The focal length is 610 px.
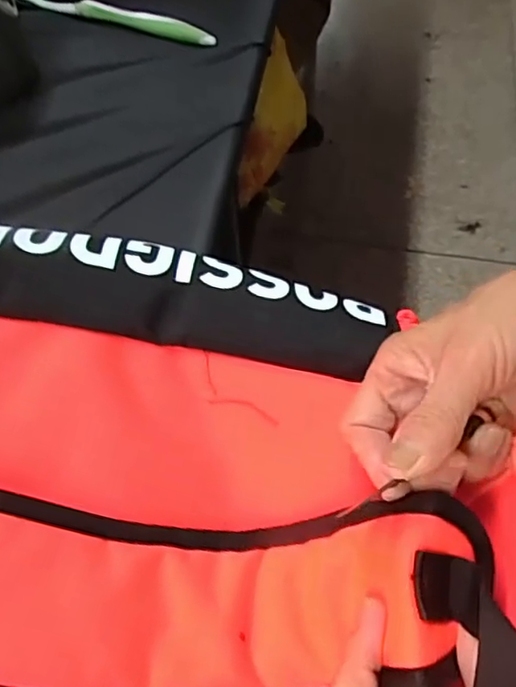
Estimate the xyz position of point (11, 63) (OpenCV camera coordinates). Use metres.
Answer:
(-0.174, -0.199, 0.427)

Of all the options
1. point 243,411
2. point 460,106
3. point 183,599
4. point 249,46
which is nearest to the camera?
point 183,599

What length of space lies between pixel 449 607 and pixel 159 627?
12.1 centimetres

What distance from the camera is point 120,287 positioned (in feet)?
1.104

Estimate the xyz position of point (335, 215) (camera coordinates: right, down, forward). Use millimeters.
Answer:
(170, -281, 1327)

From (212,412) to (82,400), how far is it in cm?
6.6

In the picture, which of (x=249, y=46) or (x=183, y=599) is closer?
(x=183, y=599)

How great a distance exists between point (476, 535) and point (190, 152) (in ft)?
0.989

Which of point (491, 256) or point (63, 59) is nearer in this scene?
point (63, 59)

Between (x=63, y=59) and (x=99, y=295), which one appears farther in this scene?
(x=63, y=59)

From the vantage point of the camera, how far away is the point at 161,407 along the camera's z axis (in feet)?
1.050

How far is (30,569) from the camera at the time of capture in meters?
0.260

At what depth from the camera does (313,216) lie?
1.315 meters

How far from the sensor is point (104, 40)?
48.5 cm

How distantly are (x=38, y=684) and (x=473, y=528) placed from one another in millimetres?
185

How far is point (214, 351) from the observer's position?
1.116 feet

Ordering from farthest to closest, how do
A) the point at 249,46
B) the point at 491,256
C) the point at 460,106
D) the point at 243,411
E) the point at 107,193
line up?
the point at 460,106 > the point at 491,256 > the point at 249,46 > the point at 107,193 > the point at 243,411

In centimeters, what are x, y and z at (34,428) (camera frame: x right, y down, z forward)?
(-10.7, 4.0, 29.7)

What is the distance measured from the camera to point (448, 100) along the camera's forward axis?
61.50 inches

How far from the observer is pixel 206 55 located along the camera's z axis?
473 millimetres

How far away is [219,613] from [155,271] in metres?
0.177

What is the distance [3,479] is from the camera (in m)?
0.279

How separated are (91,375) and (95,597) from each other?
10.8cm
